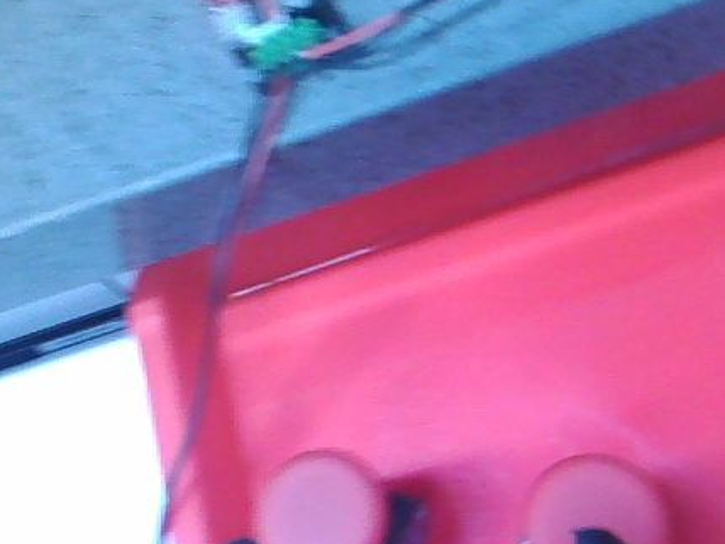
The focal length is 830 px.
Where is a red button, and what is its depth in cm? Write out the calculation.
Pixel: (322, 517)
Edges: (258, 515), (387, 515)
Apparent size = 387 - 258 = 129 px
True size: about 3.7 cm
Distance from the camera = focal length * true size / apparent size = 830 * 3.7 / 129 = 23.8 cm
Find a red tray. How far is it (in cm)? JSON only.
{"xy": [720, 312], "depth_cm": 30.8}
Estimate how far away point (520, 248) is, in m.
0.330
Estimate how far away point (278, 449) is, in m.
0.322
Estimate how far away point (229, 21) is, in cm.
26.2
